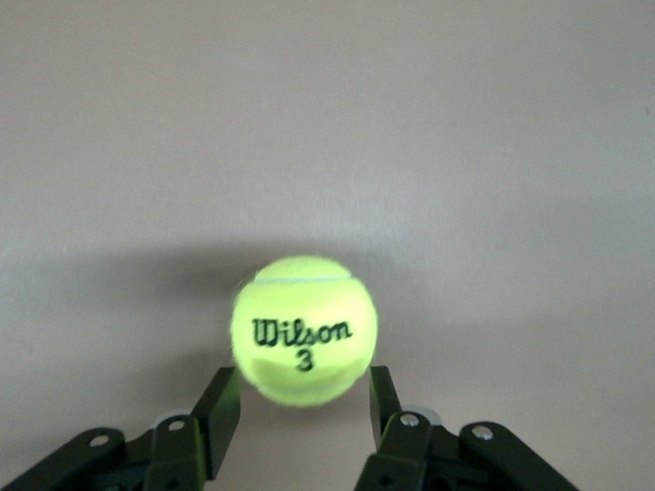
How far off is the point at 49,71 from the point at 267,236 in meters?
0.15

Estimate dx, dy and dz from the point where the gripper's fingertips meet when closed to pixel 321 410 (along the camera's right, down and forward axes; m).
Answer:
(0.006, 0.033, 0.060)

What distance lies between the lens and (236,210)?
0.732ft

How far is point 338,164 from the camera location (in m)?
0.23

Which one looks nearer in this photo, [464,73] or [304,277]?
[304,277]

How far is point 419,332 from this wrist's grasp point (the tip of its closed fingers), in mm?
90

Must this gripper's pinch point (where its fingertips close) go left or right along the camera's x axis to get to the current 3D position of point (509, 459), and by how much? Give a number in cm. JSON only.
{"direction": "right", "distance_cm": 5.5}

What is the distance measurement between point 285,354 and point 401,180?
0.13 metres

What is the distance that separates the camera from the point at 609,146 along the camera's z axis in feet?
0.78

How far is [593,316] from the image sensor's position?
0.771 feet

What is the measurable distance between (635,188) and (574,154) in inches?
1.69

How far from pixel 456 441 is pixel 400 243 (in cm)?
12.8

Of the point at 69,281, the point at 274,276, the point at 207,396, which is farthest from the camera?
the point at 69,281

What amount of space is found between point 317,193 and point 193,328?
0.336ft

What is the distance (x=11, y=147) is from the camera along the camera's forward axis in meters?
0.21

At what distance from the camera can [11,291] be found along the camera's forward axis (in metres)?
0.21

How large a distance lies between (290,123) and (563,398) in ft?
0.75

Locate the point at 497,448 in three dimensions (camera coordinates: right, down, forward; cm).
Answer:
(4.3, 5.2, 10.1)

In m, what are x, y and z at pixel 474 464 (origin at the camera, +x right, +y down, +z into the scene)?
(0.037, 0.056, 0.101)

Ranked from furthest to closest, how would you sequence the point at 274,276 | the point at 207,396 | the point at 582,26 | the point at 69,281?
the point at 582,26, the point at 69,281, the point at 274,276, the point at 207,396

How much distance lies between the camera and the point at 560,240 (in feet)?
0.77

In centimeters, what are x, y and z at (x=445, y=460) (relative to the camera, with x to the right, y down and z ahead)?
(3.1, 5.7, 10.6)

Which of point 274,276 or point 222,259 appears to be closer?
point 274,276

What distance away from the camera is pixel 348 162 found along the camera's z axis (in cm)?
22.8

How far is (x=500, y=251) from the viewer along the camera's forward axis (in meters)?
0.23

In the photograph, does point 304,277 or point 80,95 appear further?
point 80,95

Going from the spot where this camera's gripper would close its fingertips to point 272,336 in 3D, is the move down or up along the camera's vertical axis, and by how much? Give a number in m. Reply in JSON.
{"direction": "up", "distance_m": 0.027}
